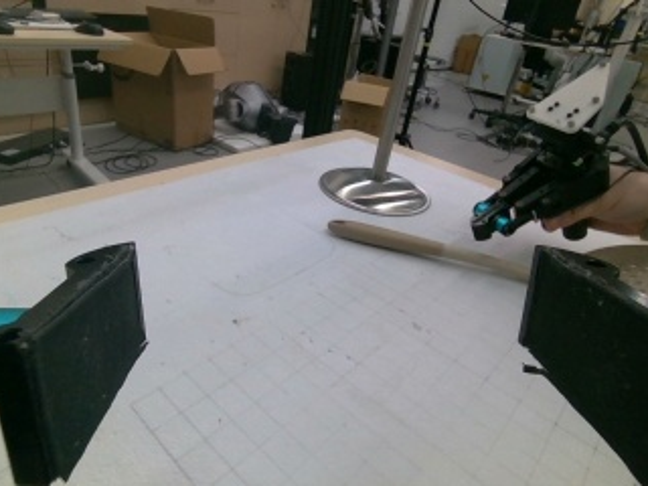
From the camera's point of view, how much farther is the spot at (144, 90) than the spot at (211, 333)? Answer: 1.921 m
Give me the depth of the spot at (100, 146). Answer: 2.222 m
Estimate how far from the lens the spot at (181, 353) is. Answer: 0.299 m
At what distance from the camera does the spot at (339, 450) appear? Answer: 0.257 m
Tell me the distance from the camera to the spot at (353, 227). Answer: 0.472 m
